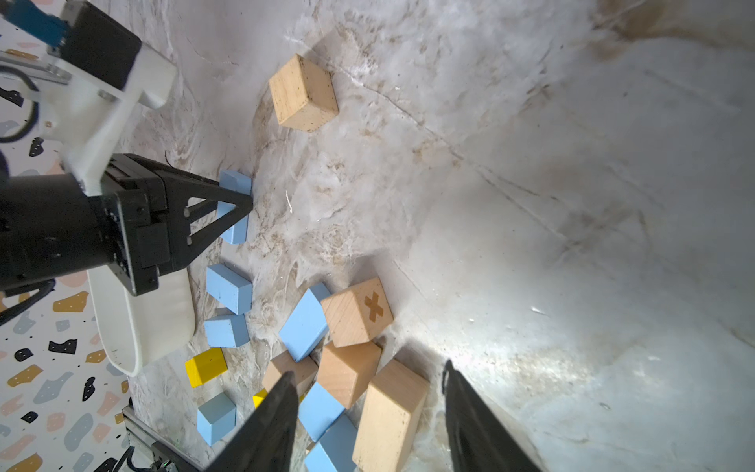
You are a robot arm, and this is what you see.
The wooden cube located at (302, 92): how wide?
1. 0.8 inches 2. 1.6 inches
2
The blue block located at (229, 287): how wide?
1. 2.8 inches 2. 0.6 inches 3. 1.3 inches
3
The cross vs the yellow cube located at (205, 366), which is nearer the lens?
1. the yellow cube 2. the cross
2
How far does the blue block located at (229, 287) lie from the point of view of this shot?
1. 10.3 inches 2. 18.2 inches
1
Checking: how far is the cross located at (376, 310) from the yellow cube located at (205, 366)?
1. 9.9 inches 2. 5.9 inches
1
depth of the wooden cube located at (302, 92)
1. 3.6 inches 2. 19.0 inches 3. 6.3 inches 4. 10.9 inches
3
